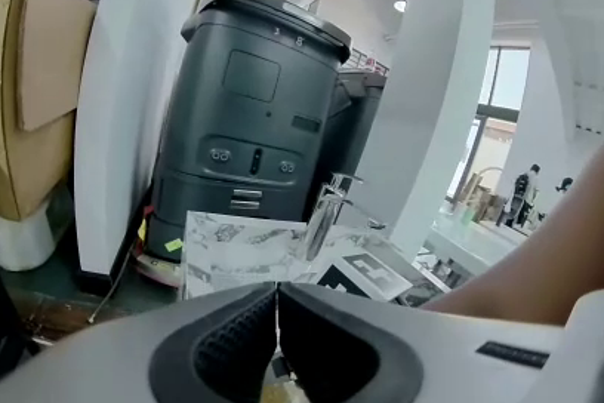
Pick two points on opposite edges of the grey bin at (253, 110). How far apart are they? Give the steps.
Real size ≈ 52.6 cm
Opposite edges: (167, 112), (318, 155)
Apparent size = √((318 − 167)² + (155 − 112)²) = 157 px
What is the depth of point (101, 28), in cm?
38.7
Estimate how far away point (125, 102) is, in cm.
54.5
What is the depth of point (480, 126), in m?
4.106
